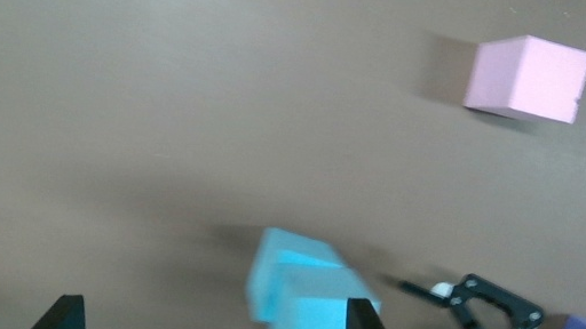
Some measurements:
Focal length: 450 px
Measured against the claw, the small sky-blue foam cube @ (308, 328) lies right.
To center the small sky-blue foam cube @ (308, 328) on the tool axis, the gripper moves 2in right and 3in down.
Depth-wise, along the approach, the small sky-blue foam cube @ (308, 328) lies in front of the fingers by 5in.
